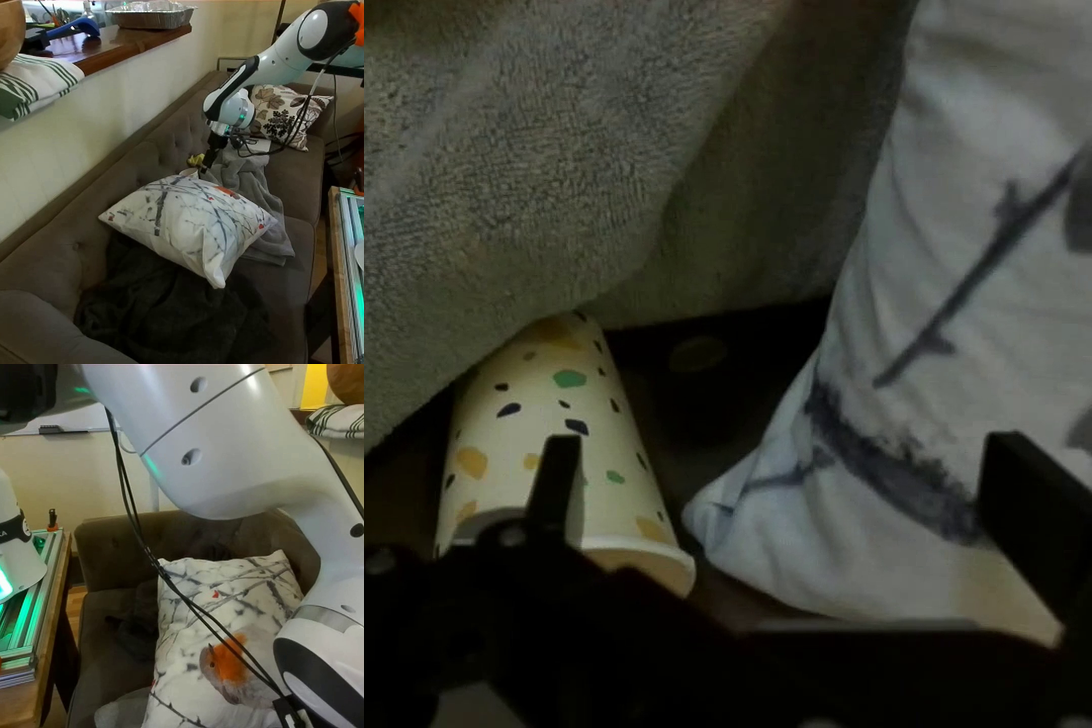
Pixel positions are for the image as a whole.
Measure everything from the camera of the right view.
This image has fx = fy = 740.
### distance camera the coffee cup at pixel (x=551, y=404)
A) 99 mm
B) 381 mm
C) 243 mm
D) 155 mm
C)

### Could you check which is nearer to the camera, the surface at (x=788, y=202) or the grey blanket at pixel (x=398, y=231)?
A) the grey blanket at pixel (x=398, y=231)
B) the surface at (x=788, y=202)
A)

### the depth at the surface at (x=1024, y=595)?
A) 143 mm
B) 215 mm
B)

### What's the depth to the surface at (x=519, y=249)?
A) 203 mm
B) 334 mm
A)

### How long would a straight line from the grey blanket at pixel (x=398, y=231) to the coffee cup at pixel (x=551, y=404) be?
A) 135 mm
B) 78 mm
B)

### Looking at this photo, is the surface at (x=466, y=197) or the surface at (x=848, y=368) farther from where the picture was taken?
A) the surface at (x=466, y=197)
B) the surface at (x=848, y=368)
B)

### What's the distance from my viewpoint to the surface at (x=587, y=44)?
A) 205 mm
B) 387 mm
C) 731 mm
A)

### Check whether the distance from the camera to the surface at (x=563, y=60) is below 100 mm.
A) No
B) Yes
A)

